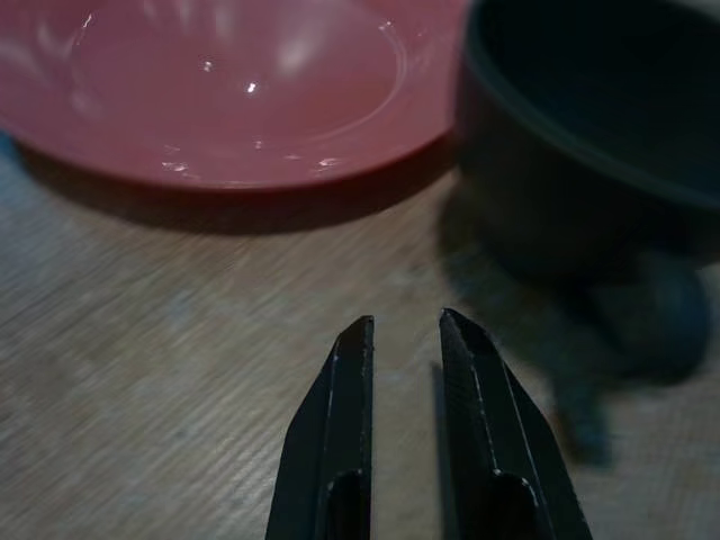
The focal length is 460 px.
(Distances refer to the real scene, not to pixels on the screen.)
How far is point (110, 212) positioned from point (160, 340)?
5.0 cm

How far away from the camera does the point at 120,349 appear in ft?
0.407

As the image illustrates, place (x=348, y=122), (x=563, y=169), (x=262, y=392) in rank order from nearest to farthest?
(x=563, y=169), (x=262, y=392), (x=348, y=122)

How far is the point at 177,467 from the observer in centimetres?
11.1

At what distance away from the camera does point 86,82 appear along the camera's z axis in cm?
16.5

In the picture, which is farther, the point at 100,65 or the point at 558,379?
the point at 100,65

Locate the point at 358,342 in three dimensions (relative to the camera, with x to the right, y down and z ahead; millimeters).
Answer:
(-2, 14, 90)

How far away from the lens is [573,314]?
0.145 m

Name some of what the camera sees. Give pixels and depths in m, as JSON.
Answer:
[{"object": "cup", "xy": [585, 169], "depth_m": 0.091}]

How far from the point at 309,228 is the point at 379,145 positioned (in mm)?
36

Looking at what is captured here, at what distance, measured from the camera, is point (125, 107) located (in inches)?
6.41

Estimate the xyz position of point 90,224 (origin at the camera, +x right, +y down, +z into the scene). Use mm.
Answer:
(-87, -14, 143)

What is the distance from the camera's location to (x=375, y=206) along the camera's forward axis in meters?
0.162

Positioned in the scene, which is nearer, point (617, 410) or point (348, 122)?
point (617, 410)

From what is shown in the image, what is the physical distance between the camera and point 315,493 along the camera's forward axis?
0.208 ft

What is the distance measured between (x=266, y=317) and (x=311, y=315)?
13mm

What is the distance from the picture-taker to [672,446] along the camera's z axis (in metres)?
0.124

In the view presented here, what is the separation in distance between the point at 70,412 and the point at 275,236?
0.239 feet
